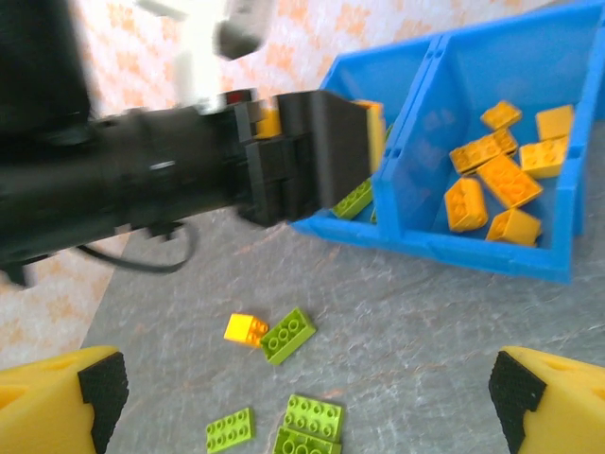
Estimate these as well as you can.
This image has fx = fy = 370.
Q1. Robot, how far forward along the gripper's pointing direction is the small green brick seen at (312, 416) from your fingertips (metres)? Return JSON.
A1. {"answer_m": 0.182}

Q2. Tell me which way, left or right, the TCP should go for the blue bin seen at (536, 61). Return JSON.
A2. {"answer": "right"}

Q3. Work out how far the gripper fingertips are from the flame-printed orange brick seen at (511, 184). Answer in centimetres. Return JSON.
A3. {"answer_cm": 35.0}

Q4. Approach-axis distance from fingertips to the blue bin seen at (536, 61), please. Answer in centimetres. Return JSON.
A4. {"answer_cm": 34.6}

